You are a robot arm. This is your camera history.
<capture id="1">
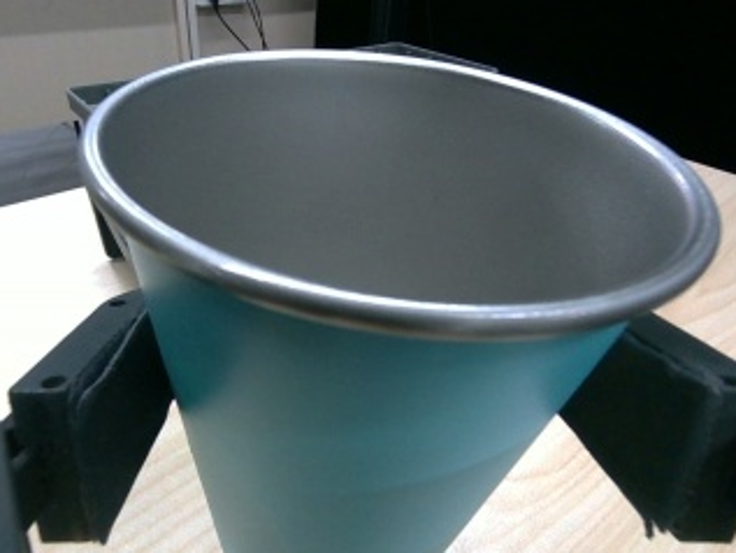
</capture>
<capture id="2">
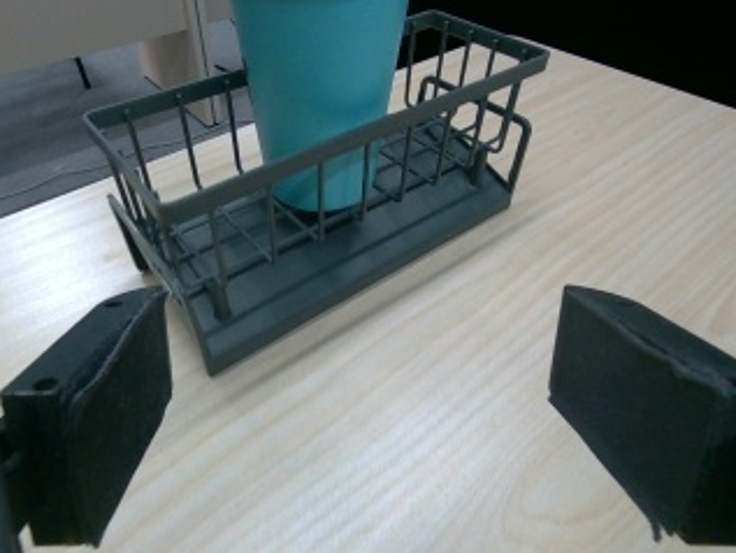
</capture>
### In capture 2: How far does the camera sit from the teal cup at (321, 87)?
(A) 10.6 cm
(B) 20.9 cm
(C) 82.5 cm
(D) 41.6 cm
B

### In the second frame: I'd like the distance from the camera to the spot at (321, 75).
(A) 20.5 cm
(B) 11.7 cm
A

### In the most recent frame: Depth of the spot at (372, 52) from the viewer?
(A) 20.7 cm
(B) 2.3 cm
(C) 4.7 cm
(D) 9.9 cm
A

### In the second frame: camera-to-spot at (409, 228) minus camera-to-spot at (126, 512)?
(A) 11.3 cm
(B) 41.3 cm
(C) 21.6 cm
A

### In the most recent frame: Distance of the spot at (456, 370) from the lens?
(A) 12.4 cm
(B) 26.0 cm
B

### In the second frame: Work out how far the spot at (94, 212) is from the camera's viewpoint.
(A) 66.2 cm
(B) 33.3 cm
B

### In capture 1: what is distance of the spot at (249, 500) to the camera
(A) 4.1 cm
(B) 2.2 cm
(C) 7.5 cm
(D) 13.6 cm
C

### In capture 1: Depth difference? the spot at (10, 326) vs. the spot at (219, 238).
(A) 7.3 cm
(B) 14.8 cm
B

